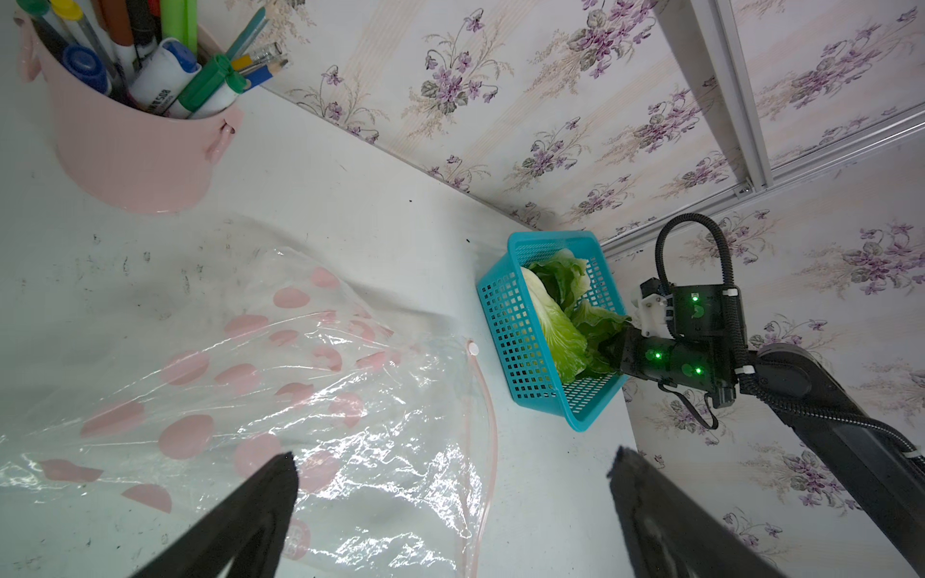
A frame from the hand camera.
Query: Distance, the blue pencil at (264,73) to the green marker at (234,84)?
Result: 1.9 cm
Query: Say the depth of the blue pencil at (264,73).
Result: 21.3 cm
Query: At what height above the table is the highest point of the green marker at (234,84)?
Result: 13.7 cm
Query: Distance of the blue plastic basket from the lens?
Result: 45.4 cm
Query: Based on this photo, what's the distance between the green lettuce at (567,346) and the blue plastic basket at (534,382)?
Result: 7.7 cm
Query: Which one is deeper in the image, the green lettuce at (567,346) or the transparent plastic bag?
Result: the green lettuce
